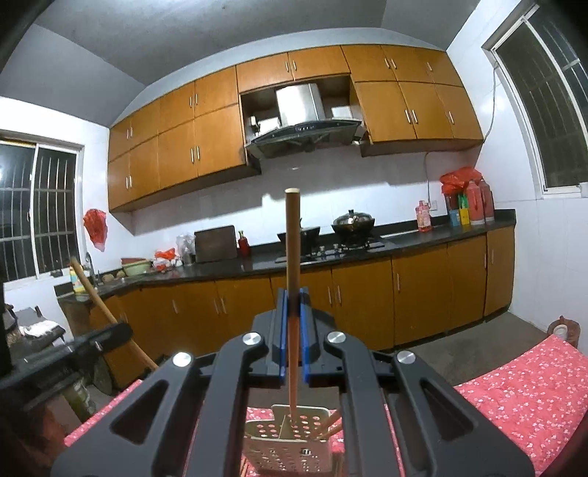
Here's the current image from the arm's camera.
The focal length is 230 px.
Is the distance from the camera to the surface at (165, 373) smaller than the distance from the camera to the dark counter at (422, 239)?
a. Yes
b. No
a. Yes
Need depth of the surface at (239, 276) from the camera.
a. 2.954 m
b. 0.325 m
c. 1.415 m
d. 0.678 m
c. 1.415 m
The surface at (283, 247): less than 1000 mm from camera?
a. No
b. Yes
a. No
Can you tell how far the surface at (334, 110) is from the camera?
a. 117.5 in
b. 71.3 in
b. 71.3 in
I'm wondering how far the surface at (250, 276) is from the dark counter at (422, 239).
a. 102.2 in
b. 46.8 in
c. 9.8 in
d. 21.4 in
b. 46.8 in
